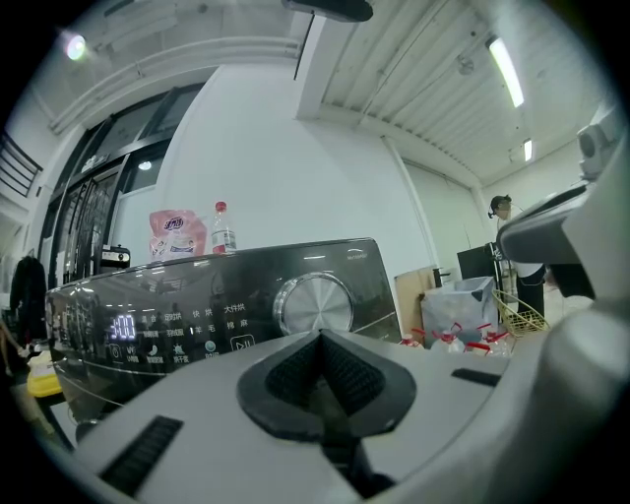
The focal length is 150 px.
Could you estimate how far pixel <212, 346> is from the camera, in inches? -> 3.5
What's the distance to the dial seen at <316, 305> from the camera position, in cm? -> 11.7
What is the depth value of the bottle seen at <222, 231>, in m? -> 0.345
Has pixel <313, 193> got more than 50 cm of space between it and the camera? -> yes
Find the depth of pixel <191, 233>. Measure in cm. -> 36.8
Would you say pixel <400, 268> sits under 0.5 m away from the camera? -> no
